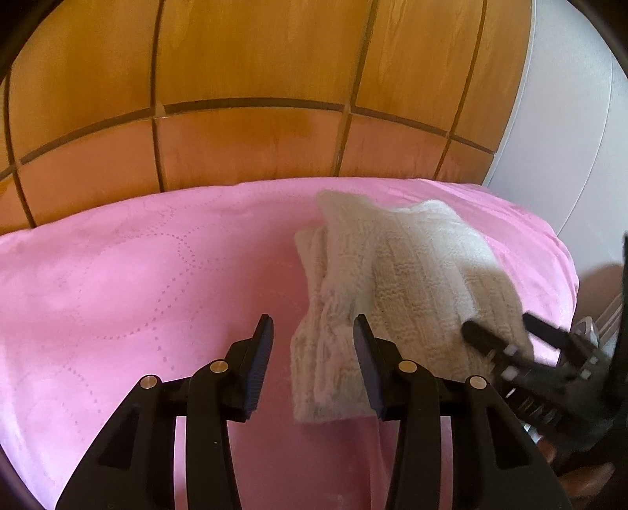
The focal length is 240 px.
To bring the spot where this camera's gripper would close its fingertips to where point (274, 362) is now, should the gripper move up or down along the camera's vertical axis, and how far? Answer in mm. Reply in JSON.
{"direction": "down", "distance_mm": 42}

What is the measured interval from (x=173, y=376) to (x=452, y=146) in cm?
74.7

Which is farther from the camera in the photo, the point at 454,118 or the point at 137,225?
the point at 454,118

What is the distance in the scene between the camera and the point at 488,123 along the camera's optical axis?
50.4 cm

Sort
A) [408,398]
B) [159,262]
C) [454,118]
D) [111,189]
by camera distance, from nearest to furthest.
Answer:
[408,398] < [159,262] < [111,189] < [454,118]

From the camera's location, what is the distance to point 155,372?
0.459 feet

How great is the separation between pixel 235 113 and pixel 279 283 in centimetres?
27.9

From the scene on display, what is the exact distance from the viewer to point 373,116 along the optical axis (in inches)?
15.62

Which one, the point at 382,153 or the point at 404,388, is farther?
the point at 382,153

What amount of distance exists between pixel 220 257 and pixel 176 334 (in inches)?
3.94

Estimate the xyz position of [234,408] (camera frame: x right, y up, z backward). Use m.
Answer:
(-0.024, -0.047, -0.063)

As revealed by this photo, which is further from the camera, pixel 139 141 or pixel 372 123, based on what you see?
pixel 372 123

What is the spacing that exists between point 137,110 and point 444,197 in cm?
65.0

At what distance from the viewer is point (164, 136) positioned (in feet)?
0.968

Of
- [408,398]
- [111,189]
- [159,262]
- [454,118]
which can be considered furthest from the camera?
[454,118]

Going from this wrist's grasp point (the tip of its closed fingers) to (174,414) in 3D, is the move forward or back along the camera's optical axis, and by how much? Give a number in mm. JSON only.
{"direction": "back", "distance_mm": 70}

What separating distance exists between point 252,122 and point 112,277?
0.304 m

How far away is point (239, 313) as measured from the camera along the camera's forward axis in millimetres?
196

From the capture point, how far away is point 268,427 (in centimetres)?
12.9

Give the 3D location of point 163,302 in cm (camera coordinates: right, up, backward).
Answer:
(-13.2, -4.0, -18.9)

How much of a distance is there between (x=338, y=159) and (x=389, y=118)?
14.0 cm

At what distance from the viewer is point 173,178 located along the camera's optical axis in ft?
1.161

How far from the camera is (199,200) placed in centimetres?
34.0

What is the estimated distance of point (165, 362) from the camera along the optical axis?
5.84 inches

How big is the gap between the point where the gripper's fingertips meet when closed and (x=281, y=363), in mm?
58

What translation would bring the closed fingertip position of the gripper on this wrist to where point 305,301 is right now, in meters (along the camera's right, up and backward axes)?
(-0.003, -0.004, -0.085)

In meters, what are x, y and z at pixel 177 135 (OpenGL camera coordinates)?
(-0.207, 0.194, -0.305)
